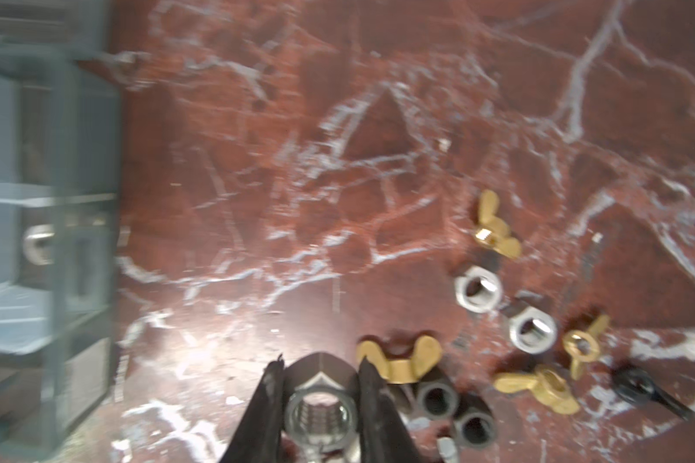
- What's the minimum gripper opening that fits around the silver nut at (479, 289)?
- That'd be about 27 mm.
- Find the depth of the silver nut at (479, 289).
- Close to 176 mm.
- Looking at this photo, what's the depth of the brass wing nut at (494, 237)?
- 164 mm.
